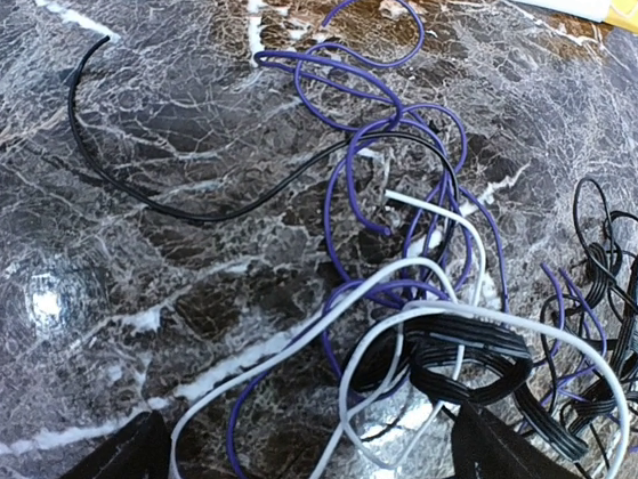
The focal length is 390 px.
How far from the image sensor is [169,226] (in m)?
0.11

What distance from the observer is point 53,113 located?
107 mm

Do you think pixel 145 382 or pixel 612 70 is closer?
pixel 145 382

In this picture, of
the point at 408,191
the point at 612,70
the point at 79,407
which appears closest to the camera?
the point at 79,407

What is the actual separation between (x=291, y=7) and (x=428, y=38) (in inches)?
2.62

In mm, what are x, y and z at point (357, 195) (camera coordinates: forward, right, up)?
(136, 14, 15)

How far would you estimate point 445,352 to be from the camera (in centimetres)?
12.2

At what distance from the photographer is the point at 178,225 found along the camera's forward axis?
115 millimetres

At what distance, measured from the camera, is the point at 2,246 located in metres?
0.10

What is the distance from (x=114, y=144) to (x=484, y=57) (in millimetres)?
176

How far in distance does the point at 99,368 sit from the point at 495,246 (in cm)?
15.2

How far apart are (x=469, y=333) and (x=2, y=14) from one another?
204 millimetres

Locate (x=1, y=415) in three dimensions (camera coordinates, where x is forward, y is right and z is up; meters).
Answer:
(0.085, -0.098, -0.056)

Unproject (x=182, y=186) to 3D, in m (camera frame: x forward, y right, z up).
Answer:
(0.118, -0.043, 0.017)

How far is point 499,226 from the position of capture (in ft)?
0.51

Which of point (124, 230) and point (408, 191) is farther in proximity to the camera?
point (408, 191)

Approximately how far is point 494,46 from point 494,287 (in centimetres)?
13.0

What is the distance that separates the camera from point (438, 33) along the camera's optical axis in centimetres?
16.7

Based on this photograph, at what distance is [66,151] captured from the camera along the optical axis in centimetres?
10.7

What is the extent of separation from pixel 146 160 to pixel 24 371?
0.08m

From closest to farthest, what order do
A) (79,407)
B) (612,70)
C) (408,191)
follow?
(79,407), (408,191), (612,70)

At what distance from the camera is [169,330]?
109 mm
